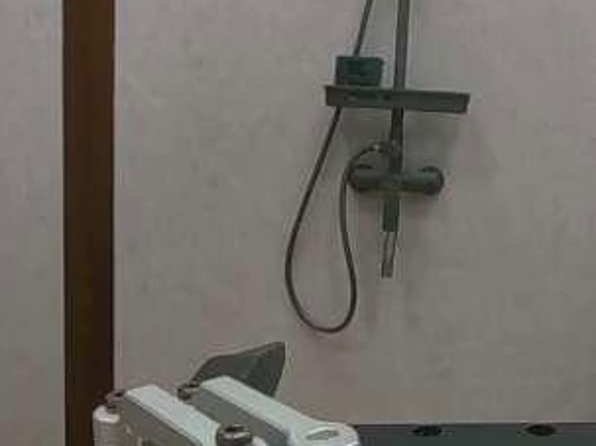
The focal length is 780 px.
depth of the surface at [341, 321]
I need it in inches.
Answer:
Roughly 66.5in
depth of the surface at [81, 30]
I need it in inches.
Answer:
Roughly 32.9in
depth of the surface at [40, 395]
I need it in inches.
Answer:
Roughly 72.6in
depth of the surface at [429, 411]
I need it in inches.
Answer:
Roughly 66.1in
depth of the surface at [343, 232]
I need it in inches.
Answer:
Roughly 64.0in
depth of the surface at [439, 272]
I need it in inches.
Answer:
Roughly 64.1in
